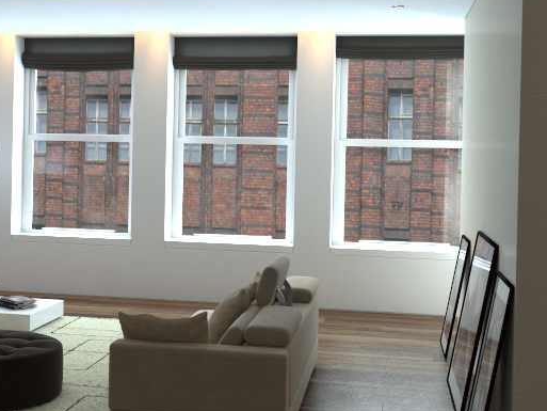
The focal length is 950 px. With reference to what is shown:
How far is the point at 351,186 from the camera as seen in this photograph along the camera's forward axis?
35.0 ft

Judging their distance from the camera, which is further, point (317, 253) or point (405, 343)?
point (317, 253)

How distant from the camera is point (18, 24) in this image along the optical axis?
9743mm

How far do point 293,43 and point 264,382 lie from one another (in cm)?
607

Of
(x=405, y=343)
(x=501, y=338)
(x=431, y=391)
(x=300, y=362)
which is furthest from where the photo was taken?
(x=405, y=343)

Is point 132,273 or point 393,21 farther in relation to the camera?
point 132,273

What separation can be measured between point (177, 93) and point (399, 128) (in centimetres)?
254

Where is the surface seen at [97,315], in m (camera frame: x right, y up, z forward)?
(-1.78, -1.12, 9.54)

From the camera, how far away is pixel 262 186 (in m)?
10.8

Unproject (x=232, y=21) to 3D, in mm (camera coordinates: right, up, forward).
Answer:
(-407, 1847, 9454)

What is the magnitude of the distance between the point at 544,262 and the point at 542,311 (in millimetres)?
263

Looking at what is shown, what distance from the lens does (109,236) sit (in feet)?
35.8

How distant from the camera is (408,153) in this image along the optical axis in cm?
1057

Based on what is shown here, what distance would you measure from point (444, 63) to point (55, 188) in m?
4.68

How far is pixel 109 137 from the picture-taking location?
10952 millimetres

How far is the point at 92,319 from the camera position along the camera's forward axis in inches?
361

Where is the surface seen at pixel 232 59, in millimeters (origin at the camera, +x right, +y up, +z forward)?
(-457, 1652, 10636)

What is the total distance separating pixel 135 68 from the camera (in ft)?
34.6

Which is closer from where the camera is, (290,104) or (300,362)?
(300,362)

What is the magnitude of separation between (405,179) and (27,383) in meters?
5.71

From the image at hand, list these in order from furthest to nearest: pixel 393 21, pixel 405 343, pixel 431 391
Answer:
pixel 393 21 > pixel 405 343 > pixel 431 391

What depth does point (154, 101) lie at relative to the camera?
1053 cm

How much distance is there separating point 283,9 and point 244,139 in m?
2.45
